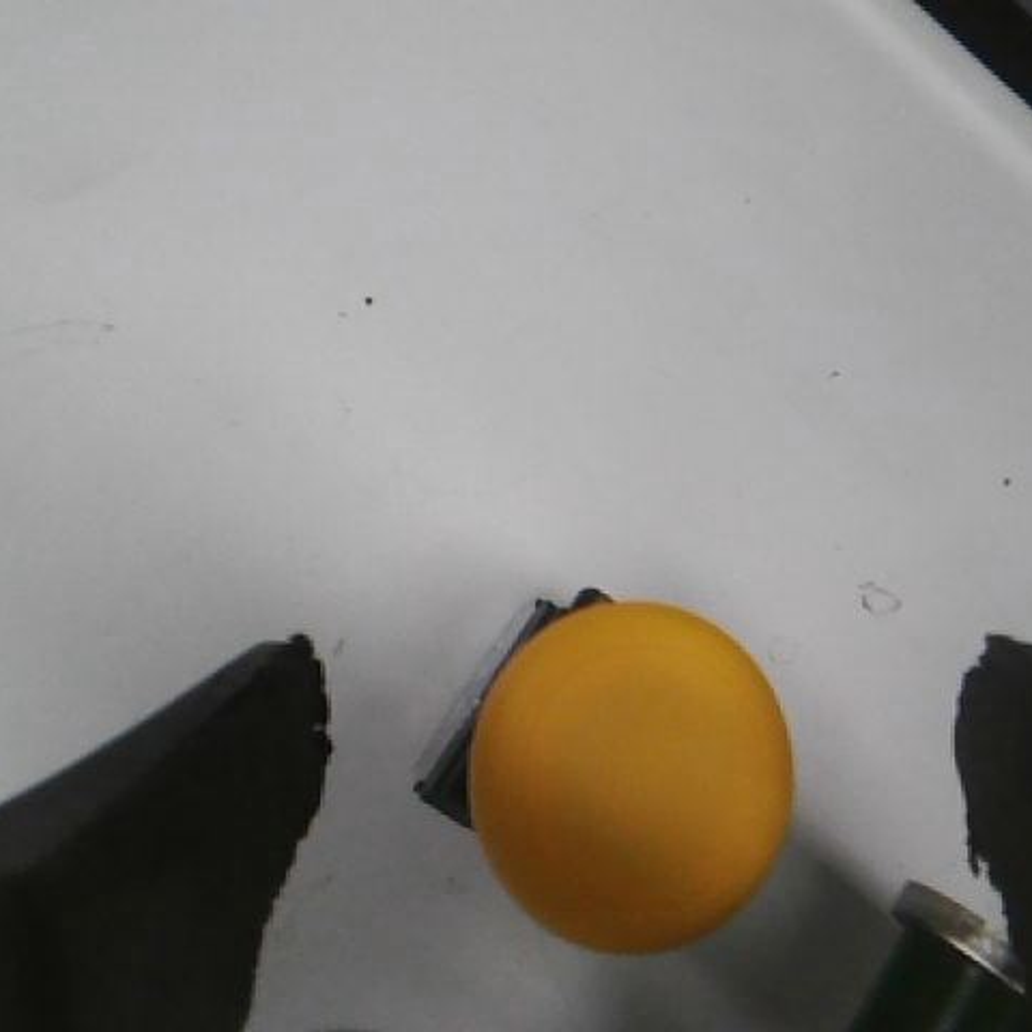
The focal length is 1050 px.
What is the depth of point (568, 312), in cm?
20.7
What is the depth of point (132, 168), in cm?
19.0
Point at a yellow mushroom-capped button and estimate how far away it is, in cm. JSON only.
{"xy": [631, 753], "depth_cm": 12.0}
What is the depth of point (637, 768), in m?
0.12
